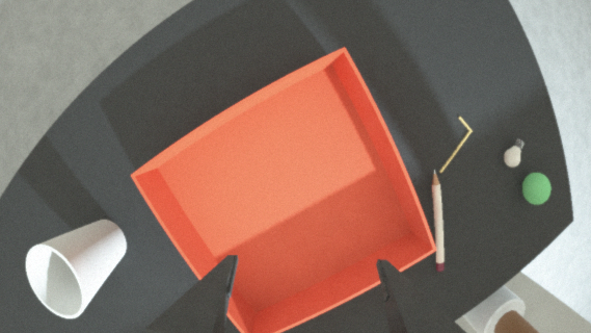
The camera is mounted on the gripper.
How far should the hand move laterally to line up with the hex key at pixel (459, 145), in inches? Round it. right: 7 inches
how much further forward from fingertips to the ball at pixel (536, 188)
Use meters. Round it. 0.14 meters
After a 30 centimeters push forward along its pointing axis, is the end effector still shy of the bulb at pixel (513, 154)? nope
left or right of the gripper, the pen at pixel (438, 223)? right
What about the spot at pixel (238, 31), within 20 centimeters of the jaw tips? nope
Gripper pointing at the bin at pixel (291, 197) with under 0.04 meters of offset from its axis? nope
